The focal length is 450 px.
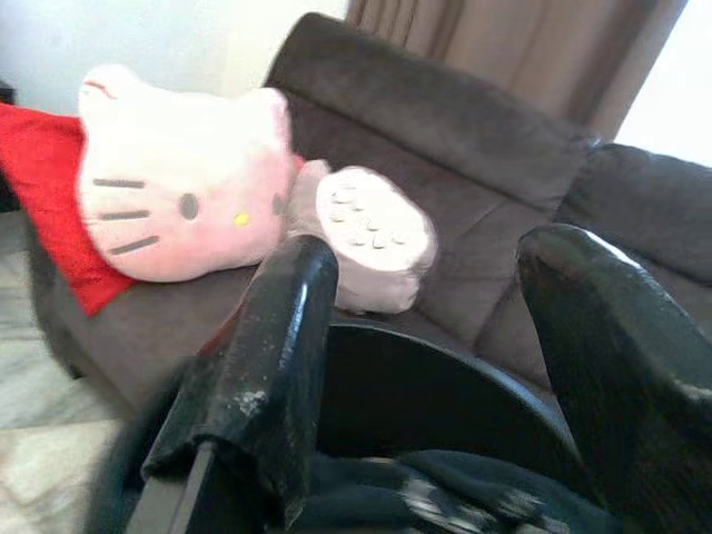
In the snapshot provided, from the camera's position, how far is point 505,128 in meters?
0.926

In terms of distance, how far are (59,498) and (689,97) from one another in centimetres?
146.2

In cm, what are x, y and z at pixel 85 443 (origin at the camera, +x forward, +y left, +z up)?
(94.6, 58.2, -38.3)

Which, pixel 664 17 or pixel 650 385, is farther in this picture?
pixel 664 17

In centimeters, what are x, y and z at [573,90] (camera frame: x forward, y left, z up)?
(99.7, -48.6, 39.0)

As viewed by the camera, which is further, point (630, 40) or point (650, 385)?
point (630, 40)

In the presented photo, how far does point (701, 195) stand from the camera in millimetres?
815

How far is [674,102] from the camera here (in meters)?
0.906

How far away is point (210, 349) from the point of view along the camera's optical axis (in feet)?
0.212

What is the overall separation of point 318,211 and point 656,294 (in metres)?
0.779

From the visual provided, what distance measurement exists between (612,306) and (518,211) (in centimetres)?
89.0

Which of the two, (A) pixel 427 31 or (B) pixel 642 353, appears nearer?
(B) pixel 642 353

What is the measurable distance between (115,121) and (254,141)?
239 millimetres

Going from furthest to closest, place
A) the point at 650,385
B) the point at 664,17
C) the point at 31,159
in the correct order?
the point at 664,17 → the point at 31,159 → the point at 650,385

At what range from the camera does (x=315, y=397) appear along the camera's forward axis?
0.073m

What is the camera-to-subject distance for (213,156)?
754 mm

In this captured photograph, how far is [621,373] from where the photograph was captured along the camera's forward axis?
65 millimetres

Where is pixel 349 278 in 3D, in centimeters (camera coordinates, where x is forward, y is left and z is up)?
(79.5, 1.3, -2.6)

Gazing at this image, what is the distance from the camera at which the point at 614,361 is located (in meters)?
0.066

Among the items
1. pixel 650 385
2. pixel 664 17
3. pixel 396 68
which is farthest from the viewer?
pixel 396 68

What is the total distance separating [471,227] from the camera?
3.024ft

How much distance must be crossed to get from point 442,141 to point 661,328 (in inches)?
37.87

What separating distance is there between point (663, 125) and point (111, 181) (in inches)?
41.52
